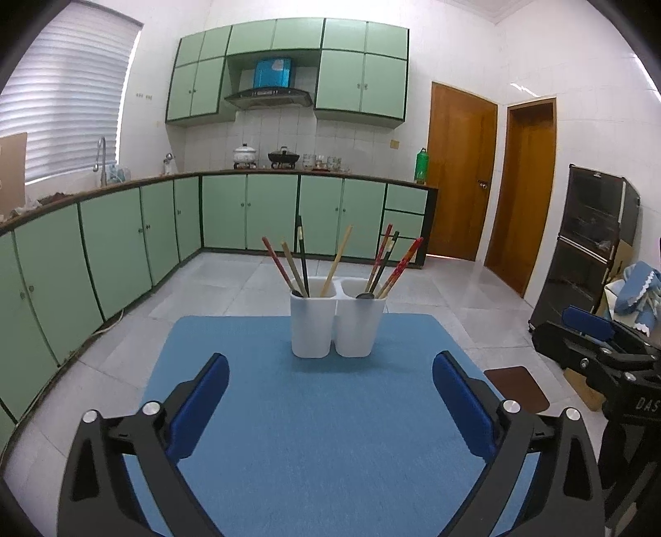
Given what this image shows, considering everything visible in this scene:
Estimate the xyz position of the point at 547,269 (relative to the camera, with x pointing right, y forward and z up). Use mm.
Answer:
(1860, 1582, 93)

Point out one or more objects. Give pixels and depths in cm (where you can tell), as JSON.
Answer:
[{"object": "blue mat", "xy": [331, 434], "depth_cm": 28.2}, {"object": "white two-compartment holder", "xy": [337, 322], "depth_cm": 40.0}, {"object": "brown seat", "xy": [517, 388], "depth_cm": 65.8}, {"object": "black cabinet", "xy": [595, 248]}]

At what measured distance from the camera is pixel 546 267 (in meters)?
1.591

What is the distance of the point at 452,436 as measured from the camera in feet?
0.898

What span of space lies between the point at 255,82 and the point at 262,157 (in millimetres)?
818

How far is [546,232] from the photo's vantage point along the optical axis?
160.2cm

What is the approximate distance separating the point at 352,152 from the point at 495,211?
1737mm

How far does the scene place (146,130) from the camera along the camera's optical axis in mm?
1543

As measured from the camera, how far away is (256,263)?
6.828 feet

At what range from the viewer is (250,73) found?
6.262 feet

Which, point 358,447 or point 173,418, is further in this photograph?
point 358,447

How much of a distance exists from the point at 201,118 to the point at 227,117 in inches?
10.81

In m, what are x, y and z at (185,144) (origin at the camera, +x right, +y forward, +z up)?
(-1.646, 2.235, 1.548)

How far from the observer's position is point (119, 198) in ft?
3.266

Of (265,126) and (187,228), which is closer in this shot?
(187,228)

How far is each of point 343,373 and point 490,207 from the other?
2917 millimetres

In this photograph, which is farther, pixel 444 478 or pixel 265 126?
pixel 265 126

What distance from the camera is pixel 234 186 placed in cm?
198.7
